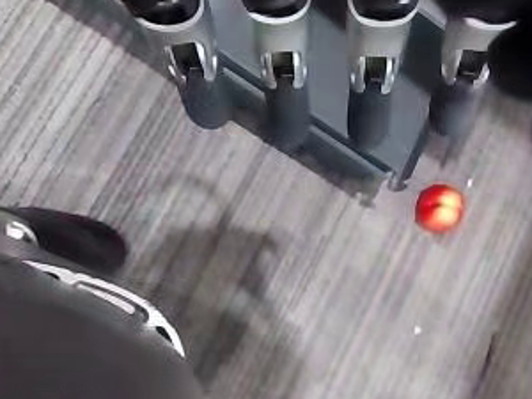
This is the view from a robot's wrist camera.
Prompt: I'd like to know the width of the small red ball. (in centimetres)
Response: 5.9 cm

